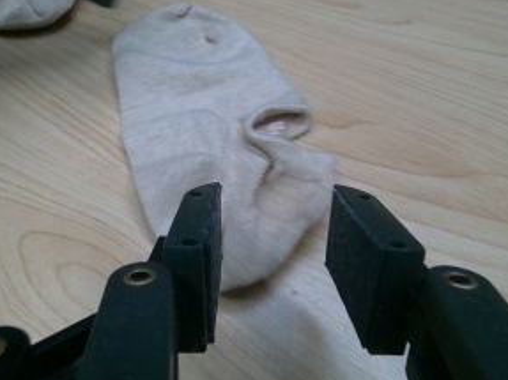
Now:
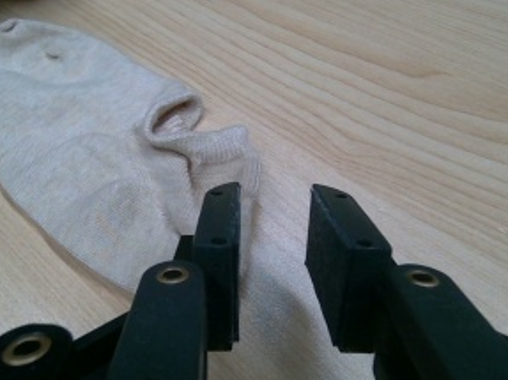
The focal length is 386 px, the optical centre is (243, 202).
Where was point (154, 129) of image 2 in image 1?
moved
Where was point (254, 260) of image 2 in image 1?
hidden
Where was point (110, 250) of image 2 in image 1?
out of view
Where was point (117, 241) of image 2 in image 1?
hidden
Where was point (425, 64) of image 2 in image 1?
[348, 113]
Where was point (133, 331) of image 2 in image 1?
on the gripper
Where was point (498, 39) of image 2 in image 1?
[422, 80]
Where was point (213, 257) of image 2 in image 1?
on the gripper
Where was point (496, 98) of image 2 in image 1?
[419, 147]
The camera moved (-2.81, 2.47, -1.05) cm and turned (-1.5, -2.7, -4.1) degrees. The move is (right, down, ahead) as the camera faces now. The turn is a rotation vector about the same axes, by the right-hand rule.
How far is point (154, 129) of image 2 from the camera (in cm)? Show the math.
Match in image 1: it moved, so can't triangulate
Depth by eye: about 15.6 cm
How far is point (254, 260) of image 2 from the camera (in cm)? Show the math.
Match in image 1: hidden, so can't triangulate
Depth by eye: about 12.6 cm
